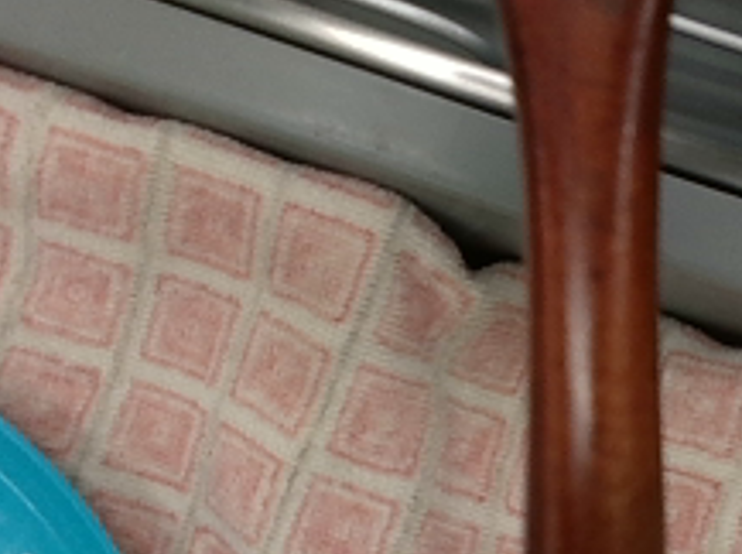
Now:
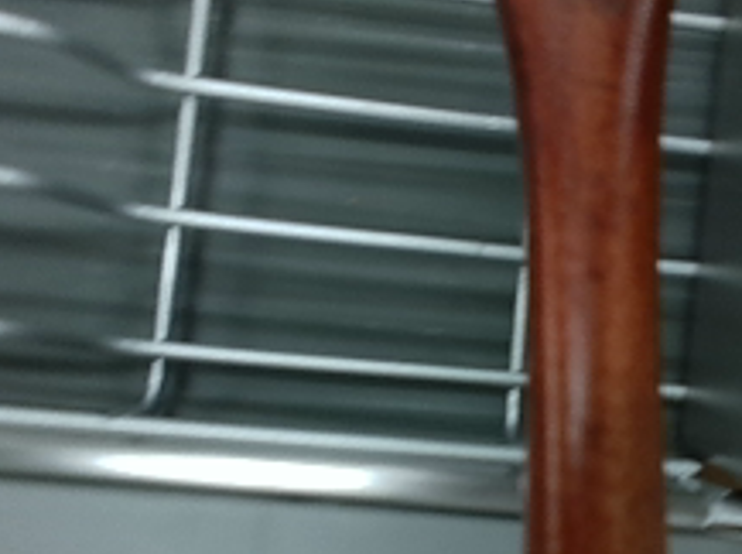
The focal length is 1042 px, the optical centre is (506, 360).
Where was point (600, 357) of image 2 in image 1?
moved
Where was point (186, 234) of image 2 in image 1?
hidden
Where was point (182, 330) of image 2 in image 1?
hidden
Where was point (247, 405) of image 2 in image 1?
hidden
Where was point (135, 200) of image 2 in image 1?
out of view
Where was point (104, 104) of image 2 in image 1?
out of view
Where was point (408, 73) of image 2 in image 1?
out of view
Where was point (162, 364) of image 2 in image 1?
hidden
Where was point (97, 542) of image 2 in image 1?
hidden
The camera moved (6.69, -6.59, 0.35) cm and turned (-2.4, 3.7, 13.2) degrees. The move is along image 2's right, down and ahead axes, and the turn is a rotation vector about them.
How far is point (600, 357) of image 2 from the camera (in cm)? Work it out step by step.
In image 1: it moved, so can't triangulate
Estimated depth: about 8.6 cm
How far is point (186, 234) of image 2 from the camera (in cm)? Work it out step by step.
In image 1: hidden, so can't triangulate
Estimated depth: about 26.4 cm
